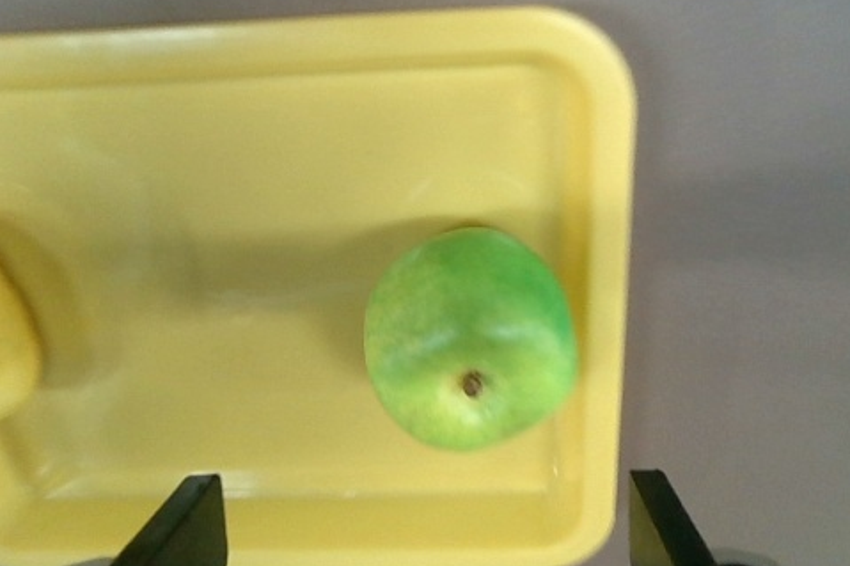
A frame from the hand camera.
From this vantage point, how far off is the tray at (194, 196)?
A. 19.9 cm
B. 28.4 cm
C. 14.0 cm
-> B.
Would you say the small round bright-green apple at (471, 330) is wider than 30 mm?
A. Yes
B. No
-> A.
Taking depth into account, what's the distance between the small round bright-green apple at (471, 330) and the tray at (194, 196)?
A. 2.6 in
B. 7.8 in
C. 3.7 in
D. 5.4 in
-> D.
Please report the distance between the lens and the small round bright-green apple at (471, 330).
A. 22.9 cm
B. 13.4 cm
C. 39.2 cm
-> A.
